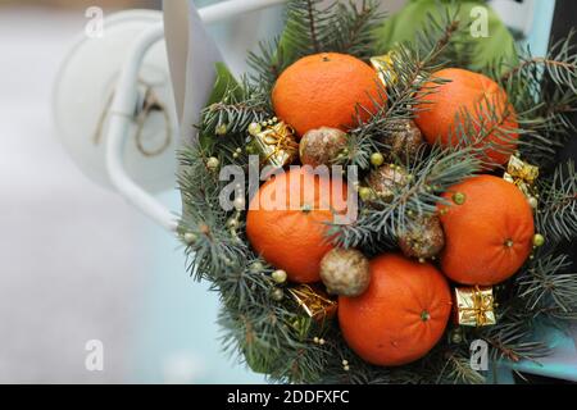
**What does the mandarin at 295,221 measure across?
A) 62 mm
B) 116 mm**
A

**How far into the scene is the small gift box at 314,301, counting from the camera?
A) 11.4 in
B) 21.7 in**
B

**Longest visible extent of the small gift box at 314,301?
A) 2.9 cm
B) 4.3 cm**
A

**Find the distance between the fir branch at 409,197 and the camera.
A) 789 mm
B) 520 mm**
B

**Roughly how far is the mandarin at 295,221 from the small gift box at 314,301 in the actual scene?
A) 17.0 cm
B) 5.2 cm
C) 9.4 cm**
B

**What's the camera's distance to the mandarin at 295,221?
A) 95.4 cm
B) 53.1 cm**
B

